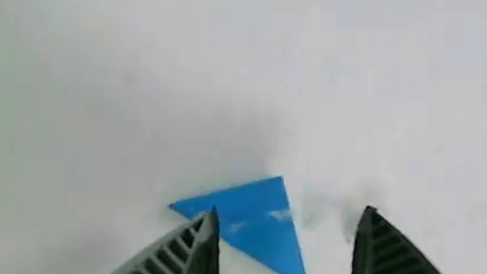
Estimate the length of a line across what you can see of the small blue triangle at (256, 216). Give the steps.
Physical size ~ 2.4 cm
Endpoints: (238, 248), (281, 176)
Size in the image = sqrt((281 - 238)**2 + (248 - 176)**2) = 84 px
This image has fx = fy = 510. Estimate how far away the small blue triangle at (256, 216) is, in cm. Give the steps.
Depth = focal length * physical size / size in the image = 510 * 2.4 / 84 = 14.6 cm
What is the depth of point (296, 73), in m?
0.16
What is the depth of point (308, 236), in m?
0.15
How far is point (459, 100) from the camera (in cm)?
16.4
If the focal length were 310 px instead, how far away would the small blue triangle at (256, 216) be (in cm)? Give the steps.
Depth = focal length * physical size / size in the image = 310 * 2.4 / 84 = 8.9 cm
